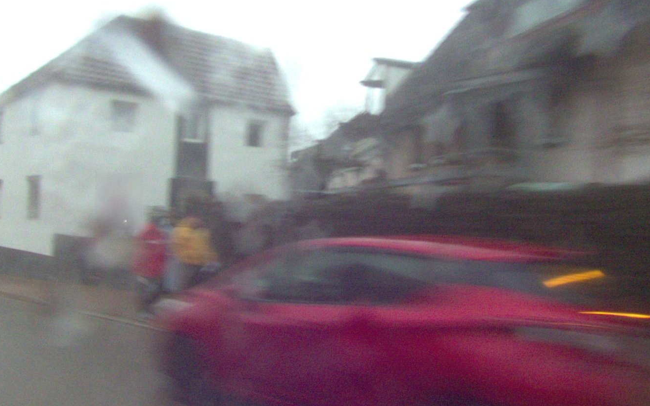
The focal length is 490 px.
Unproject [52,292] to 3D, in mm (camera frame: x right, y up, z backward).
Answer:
(-6815, -2182, -11576)

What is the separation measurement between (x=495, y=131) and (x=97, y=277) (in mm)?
10345

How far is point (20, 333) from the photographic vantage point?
1412 centimetres

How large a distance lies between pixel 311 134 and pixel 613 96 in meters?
4.98

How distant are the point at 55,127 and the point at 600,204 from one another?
1313 cm

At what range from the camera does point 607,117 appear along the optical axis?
8551 mm

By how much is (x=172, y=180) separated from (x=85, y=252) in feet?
11.7

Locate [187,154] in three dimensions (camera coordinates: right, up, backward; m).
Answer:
(-4.33, 1.48, -15.09)

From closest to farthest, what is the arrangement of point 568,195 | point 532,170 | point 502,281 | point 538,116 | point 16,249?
point 502,281 → point 568,195 → point 538,116 → point 532,170 → point 16,249

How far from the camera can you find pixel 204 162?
50.3ft

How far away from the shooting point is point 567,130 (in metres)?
9.18

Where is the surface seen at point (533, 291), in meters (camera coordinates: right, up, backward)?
(1.09, -0.46, -2.68)

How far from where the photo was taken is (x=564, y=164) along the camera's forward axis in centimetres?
926

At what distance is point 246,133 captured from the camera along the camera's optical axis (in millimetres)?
16144

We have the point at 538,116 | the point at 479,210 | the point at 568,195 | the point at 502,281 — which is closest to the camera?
the point at 502,281

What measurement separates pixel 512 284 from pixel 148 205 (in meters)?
13.3

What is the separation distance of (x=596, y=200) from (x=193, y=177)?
11.9 metres

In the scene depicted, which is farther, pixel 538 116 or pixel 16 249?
pixel 16 249

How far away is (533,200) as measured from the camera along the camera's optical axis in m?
5.82

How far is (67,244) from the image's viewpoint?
12.6 m

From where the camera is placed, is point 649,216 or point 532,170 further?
point 532,170

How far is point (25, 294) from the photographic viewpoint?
1132 centimetres
